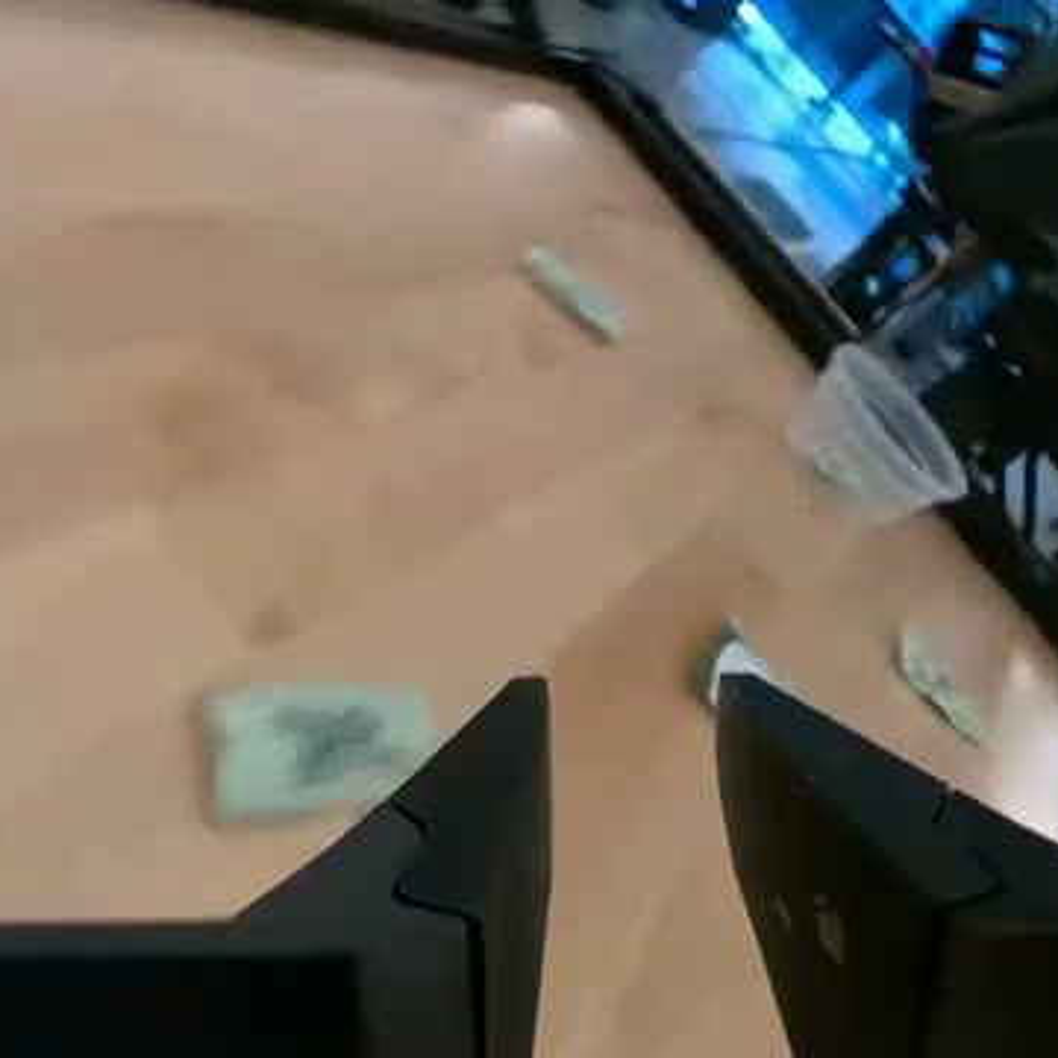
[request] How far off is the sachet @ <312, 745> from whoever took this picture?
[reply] Approx. 227 mm.
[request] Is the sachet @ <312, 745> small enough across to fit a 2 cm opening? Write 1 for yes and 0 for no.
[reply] 0
